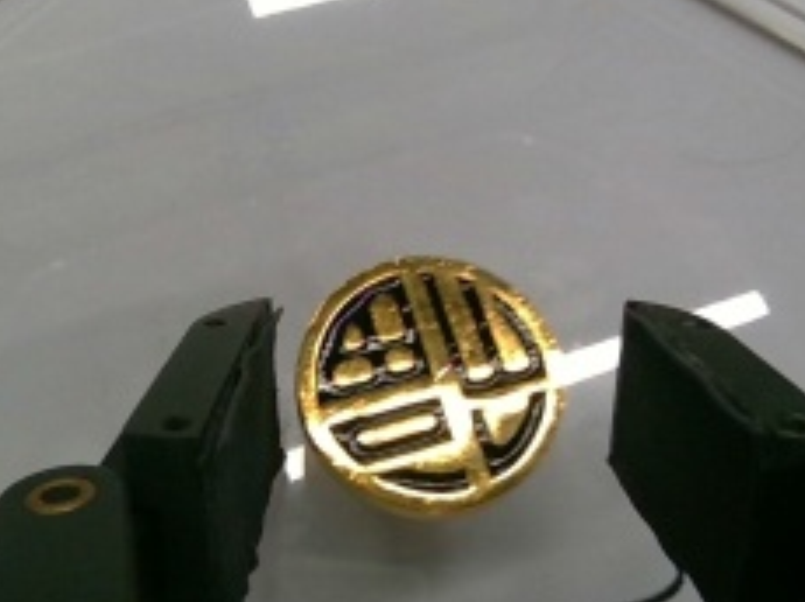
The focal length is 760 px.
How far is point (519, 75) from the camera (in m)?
0.160
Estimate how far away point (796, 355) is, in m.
0.139
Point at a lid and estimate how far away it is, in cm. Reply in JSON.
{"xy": [75, 162], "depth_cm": 14.5}
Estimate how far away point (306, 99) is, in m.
0.154
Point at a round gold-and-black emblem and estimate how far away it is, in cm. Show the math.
Location: (435, 383)
Opposite edges: (315, 315), (540, 450)
Apparent size = sqrt((540 - 315)^2 + (450 - 315)^2) = 262 px
Physical size: about 3.2 cm
Distance from the camera = focal length * physical size / apparent size = 760 * 3.2 / 262 = 9.3 cm
